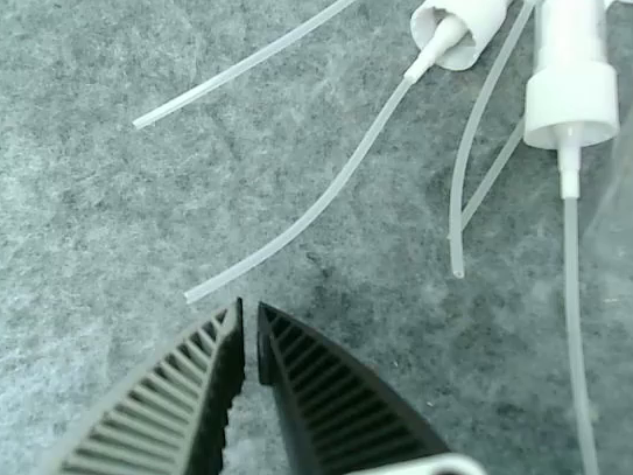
The estimated depth of the dip tube at (317, 210) from the camera is seven inches.
The estimated depth of the spot at (458, 293) from the camera is six inches.
The estimated depth of the spot at (147, 100) from the camera is seven inches.
The estimated depth of the spot at (133, 116) from the camera is seven inches.
The estimated depth of the spot at (440, 455) from the camera is three inches.
The estimated depth of the spot at (512, 432) from the camera is six inches.
The camera's distance to the spot at (457, 435) comes out to six inches.
